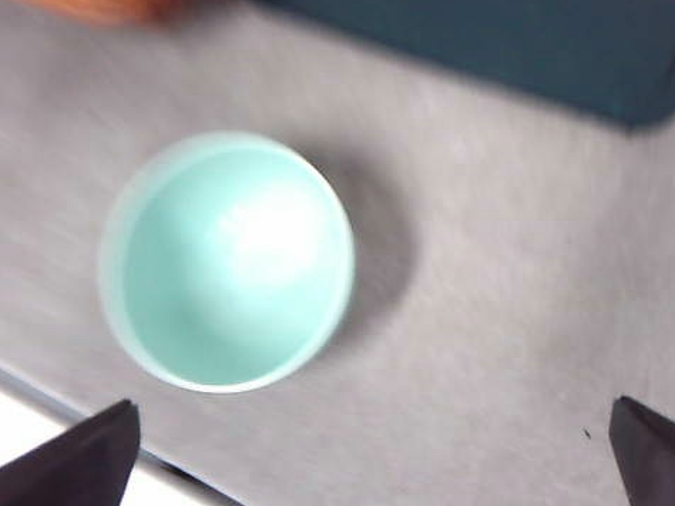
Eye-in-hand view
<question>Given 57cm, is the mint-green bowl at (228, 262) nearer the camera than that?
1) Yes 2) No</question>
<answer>1</answer>
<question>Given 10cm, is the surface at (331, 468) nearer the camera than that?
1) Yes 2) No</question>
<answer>2</answer>
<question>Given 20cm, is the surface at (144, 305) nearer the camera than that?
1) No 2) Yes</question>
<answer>1</answer>
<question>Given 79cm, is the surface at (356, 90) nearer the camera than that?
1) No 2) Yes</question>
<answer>2</answer>
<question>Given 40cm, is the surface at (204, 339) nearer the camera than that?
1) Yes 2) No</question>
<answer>1</answer>
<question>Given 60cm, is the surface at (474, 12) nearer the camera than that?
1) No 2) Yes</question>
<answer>2</answer>
